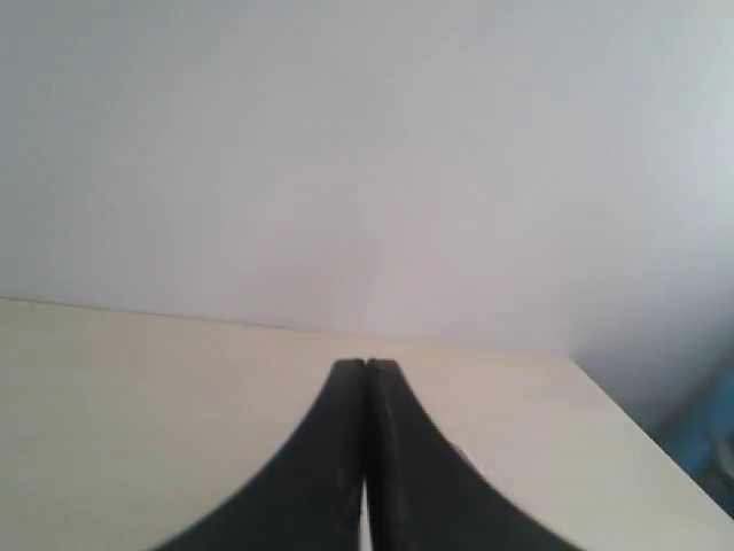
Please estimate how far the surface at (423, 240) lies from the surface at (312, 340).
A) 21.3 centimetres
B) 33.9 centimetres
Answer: A)
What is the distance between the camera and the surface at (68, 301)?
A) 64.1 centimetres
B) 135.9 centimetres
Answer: A)
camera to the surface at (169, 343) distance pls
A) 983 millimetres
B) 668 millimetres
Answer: B)
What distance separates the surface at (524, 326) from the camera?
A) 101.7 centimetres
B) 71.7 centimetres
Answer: A)
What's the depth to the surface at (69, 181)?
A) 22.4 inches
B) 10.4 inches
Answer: A)
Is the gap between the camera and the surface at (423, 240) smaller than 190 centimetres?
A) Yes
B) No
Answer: A)
